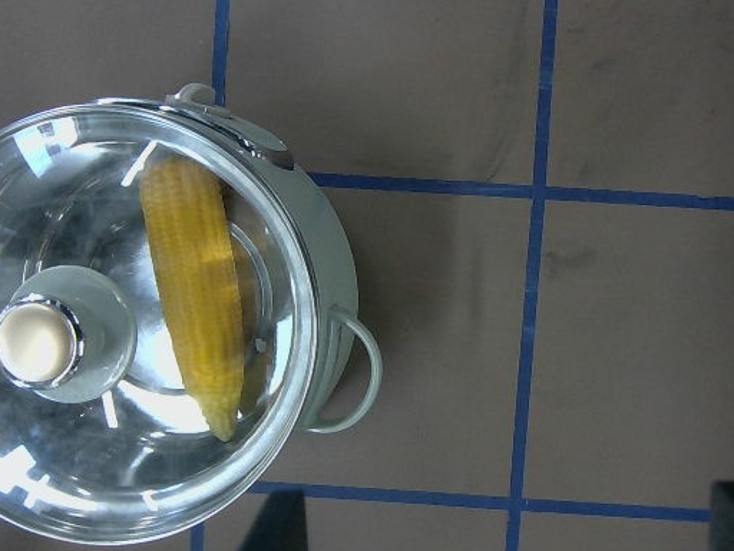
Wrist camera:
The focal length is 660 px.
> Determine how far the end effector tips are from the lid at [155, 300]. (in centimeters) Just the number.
32.9
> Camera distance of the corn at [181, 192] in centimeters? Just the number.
39.2
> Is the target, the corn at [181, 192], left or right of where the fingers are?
left
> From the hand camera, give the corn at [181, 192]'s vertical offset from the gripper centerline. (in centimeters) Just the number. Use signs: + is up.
+7.3
